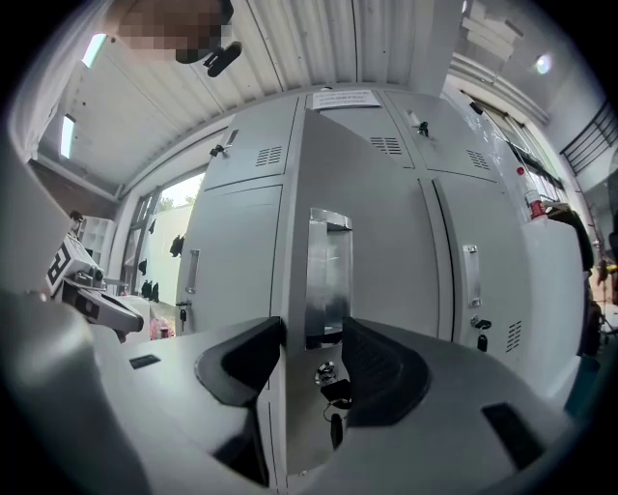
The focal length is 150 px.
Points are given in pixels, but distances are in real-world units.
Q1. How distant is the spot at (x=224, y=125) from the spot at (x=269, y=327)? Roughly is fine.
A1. 78 in

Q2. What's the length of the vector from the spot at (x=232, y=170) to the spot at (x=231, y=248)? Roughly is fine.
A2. 9 in

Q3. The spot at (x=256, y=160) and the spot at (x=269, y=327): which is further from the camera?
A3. The spot at (x=256, y=160)

